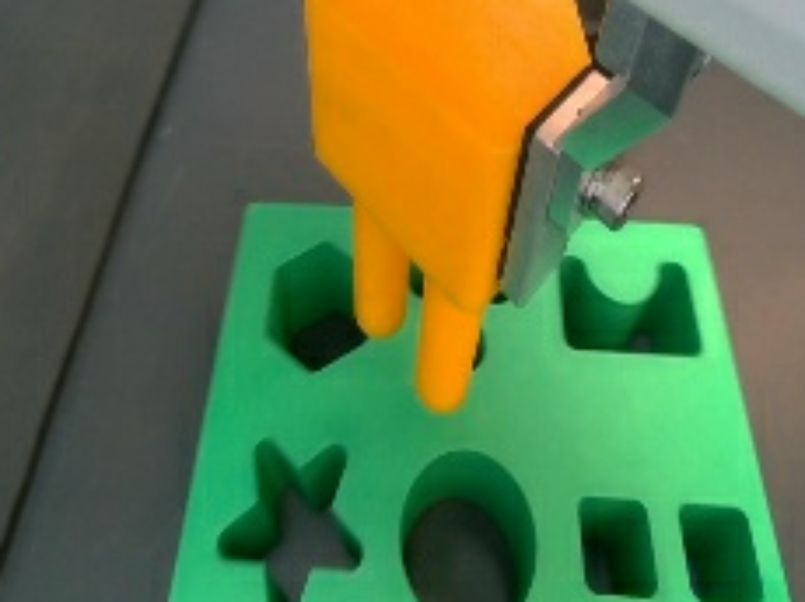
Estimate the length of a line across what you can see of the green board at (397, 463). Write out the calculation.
True size ≈ 22.8 cm
Endpoints: (197, 463), (754, 463)
Size in the image = 754 − 197 = 557 px
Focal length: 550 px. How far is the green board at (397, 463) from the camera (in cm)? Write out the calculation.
Distance = focal length × true size ÷ size in the image = 550 × 22.8 ÷ 557 = 22.5 cm
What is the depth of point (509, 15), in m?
0.136
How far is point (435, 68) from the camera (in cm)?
12.7
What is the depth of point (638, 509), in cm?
21.8
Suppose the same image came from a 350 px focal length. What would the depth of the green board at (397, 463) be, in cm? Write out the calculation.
Distance = focal length × true size ÷ size in the image = 350 × 22.8 ÷ 557 = 14.3 cm
